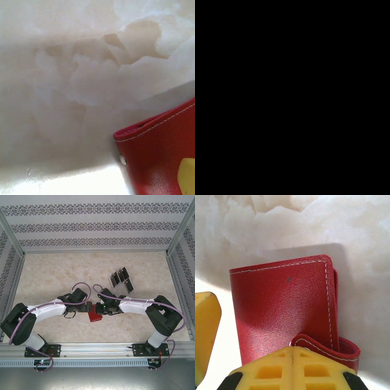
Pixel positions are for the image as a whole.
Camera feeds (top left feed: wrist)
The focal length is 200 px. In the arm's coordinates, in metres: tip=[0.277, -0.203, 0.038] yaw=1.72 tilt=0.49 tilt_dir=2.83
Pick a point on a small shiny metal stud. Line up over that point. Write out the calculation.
Small shiny metal stud: pixel (123, 160)
Where the gripper would land: (71, 150)
Offset right in the image ≈ 0.030 m
Offset up in the image ≈ -0.004 m
Image right, in the arm's axes = (cos(yaw), sin(yaw)) = (cos(1.72), sin(1.72)) = (-0.149, 0.989)
Image up, in the arm's axes = (-sin(yaw), cos(yaw)) = (-0.989, -0.149)
Move = offset right × image right + offset up × image up = 0.030 × (-0.149, 0.989) + (-0.004) × (-0.989, -0.149) = (-0.001, 0.030) m
Target = tip + move = (0.277, -0.203) + (-0.001, 0.030) = (0.276, -0.173) m
Length of the move = √((-0.001)² + 0.030²) = 0.030 m
Already lined up (within 0.02 m)? 0.030 ≥ 0.02, so no
